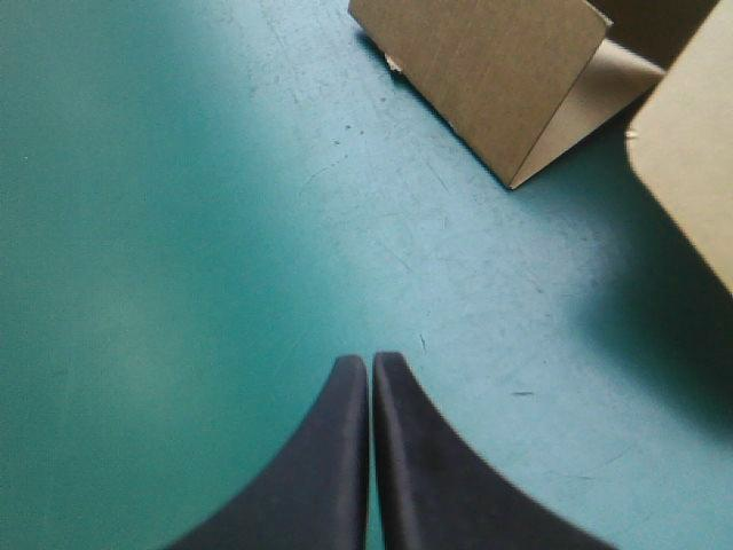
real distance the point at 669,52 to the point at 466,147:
5 inches
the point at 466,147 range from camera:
13 inches
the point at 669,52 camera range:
13 inches
